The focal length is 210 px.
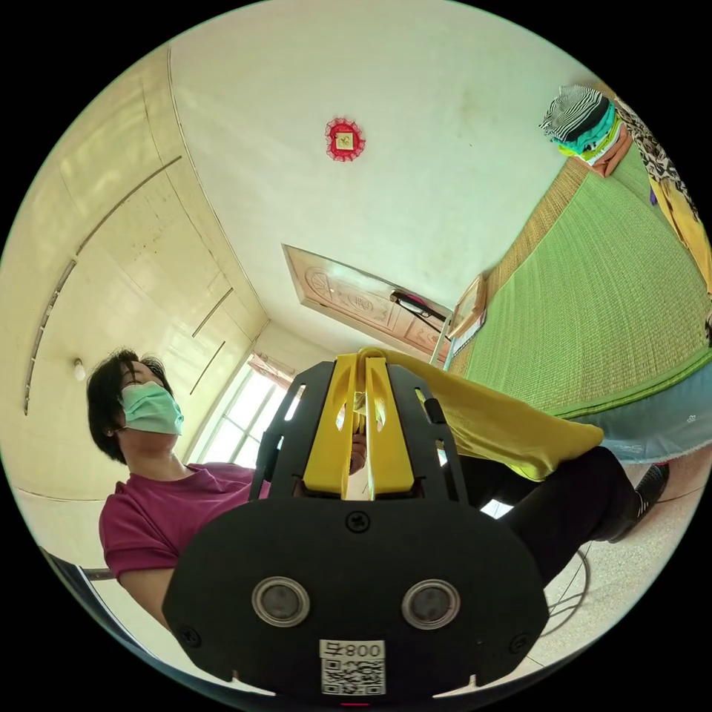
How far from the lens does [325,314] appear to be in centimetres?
265.5

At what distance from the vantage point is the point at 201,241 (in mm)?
1781

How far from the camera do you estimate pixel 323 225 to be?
1.419 m

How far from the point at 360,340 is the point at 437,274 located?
155.1cm

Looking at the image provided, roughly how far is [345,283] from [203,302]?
6.326 ft

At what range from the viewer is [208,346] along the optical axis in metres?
2.674

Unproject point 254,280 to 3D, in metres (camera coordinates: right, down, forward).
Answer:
(-1.523, -1.228, 2.783)

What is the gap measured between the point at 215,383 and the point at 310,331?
1.926 meters

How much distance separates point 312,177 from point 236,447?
13.393 ft

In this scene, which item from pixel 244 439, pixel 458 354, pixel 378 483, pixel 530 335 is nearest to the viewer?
pixel 378 483

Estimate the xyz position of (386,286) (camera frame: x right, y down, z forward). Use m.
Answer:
(0.288, -0.665, 1.747)

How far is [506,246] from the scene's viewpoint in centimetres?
88.5

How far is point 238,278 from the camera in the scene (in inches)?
103.45

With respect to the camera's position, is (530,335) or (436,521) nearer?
(436,521)

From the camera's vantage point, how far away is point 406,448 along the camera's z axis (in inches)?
2.74

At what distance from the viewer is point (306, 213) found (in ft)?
4.446

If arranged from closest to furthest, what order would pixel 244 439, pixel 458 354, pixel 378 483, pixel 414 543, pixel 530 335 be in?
pixel 414 543
pixel 378 483
pixel 530 335
pixel 458 354
pixel 244 439

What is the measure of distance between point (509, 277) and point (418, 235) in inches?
25.07

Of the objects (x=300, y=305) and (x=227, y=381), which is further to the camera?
(x=227, y=381)

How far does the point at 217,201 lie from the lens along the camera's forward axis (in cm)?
152.5

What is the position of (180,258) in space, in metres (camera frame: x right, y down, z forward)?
(-1.950, -1.157, 1.647)

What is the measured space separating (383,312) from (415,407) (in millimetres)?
2157

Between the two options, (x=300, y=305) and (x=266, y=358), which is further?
(x=266, y=358)
